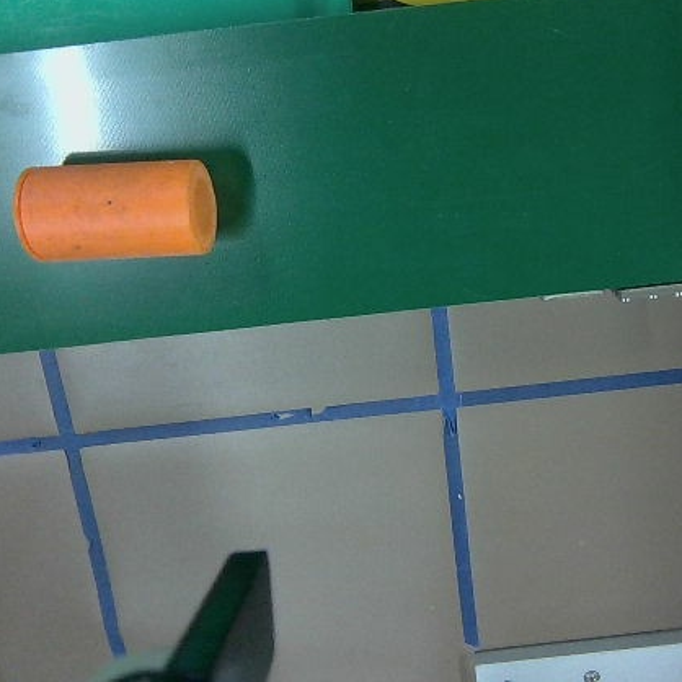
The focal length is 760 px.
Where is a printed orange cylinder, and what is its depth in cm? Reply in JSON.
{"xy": [105, 209], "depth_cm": 35.1}
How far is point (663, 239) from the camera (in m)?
0.390
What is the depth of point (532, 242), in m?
0.388
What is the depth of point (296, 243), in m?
0.387
